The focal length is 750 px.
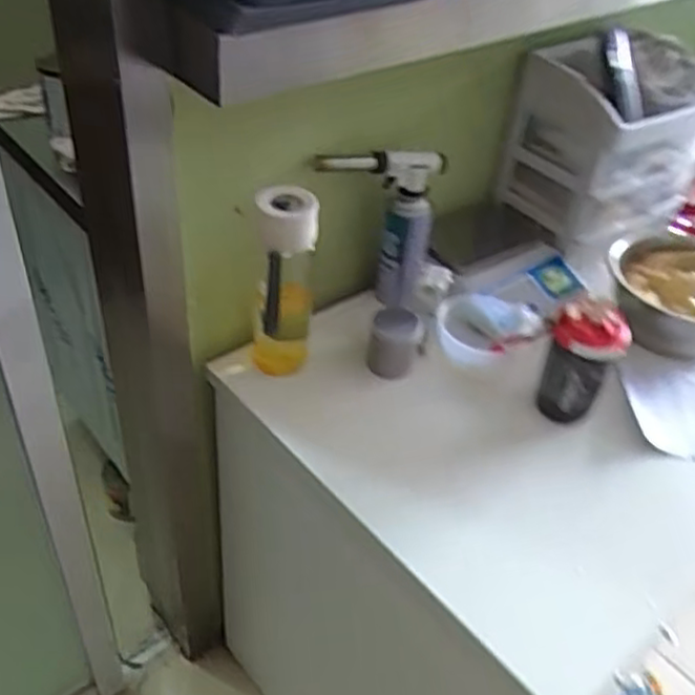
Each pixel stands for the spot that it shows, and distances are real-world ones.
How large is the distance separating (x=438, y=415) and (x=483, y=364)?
9.2cm

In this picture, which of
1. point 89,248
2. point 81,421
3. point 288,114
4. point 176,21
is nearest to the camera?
point 176,21

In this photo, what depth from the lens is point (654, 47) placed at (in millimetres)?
1229

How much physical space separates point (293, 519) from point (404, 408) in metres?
0.368

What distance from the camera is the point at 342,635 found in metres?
1.332

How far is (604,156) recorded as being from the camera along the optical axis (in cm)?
110.8

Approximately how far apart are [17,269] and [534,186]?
2.827ft

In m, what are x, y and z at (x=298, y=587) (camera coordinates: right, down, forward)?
(-0.087, 0.428, 1.343)

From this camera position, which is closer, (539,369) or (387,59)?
(387,59)

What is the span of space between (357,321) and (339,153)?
253 mm

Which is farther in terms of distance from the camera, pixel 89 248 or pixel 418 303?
pixel 89 248

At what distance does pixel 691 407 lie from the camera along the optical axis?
102.6 cm

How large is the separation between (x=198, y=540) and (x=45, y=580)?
270 millimetres

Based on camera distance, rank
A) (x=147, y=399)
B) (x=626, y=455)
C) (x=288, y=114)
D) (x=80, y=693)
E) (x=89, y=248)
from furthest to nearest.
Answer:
(x=80, y=693), (x=147, y=399), (x=89, y=248), (x=626, y=455), (x=288, y=114)

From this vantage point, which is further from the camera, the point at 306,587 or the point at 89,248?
the point at 306,587

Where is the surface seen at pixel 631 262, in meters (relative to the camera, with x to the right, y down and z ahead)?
(0.462, -0.137, 1.223)

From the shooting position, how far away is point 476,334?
1.088 m

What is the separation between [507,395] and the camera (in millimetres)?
1022

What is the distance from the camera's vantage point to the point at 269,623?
1.379 metres

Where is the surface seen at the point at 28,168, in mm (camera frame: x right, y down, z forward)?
(-482, -271, 1139)

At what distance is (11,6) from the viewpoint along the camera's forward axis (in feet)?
3.060

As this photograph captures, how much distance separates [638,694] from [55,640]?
3.738 feet

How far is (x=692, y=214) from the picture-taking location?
4.855 ft
